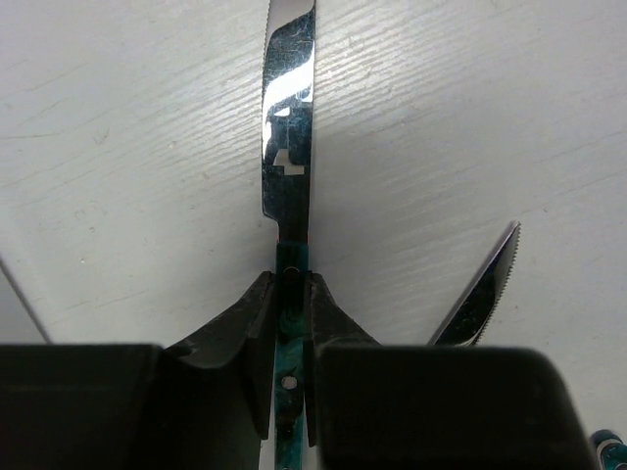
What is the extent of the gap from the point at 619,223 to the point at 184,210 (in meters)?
0.17

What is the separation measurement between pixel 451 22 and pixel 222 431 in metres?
0.14

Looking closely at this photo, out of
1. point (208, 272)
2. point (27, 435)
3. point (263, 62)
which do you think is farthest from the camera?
point (208, 272)

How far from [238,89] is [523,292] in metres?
0.13

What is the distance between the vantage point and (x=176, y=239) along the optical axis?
15.0 cm

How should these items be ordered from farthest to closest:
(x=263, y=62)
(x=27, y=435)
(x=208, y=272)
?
(x=208, y=272) > (x=263, y=62) > (x=27, y=435)

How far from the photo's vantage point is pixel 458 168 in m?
0.14

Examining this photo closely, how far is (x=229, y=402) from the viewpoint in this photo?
0.06 m

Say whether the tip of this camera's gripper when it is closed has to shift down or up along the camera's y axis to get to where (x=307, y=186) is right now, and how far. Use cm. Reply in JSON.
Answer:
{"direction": "up", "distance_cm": 3.6}

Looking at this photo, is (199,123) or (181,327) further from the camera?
(181,327)

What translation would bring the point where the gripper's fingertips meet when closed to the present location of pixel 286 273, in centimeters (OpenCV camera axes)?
(-0.2, -0.4, -0.7)

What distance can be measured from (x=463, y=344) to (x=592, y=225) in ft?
0.22

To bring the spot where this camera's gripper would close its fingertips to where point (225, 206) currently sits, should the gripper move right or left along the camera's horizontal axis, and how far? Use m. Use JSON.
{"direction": "left", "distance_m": 0.025}

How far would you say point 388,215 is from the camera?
14.5 centimetres

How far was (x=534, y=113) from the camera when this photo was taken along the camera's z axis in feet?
0.44

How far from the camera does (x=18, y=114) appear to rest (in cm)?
13.9

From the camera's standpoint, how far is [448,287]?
0.498 feet

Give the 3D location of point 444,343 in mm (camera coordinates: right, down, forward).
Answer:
(57, 43, 157)

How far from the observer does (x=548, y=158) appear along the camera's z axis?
0.452 ft

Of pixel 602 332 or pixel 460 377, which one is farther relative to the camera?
pixel 602 332

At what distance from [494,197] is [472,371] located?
0.12 meters

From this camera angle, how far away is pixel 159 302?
157 mm

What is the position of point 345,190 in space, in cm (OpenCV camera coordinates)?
(1.4, -1.8, 14.3)

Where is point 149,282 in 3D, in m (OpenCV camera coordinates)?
(-0.063, 0.018, 0.155)

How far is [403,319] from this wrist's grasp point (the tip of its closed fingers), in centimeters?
4.8

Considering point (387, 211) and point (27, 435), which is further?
point (387, 211)

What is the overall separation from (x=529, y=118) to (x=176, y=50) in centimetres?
12.6
